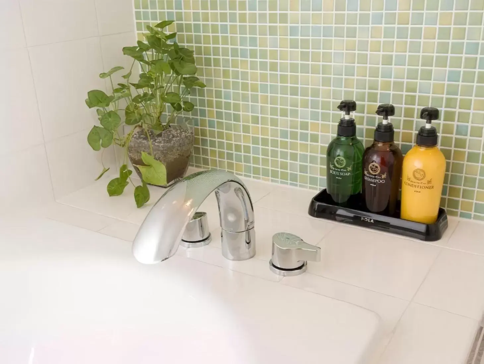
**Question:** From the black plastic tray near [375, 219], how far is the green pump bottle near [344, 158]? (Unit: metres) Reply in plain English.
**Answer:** The segment joining the black plastic tray near [375, 219] and the green pump bottle near [344, 158] has a length of 0.122 metres.

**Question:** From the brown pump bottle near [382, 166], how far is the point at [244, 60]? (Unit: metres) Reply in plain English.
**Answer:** The segment joining the brown pump bottle near [382, 166] and the point at [244, 60] has a length of 0.379 metres.

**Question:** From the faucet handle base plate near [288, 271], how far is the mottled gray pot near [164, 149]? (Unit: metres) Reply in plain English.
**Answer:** The segment joining the faucet handle base plate near [288, 271] and the mottled gray pot near [164, 149] has a length of 0.429 metres.

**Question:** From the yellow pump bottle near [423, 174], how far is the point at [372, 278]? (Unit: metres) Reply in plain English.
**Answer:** The segment joining the yellow pump bottle near [423, 174] and the point at [372, 278] has a length of 0.203 metres.

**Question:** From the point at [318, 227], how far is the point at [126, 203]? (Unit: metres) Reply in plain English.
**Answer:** The segment joining the point at [318, 227] and the point at [126, 203] has a length of 0.396 metres.

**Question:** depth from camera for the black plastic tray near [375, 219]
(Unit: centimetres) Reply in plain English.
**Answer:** The camera sees the black plastic tray near [375, 219] at a depth of 139.1 centimetres.

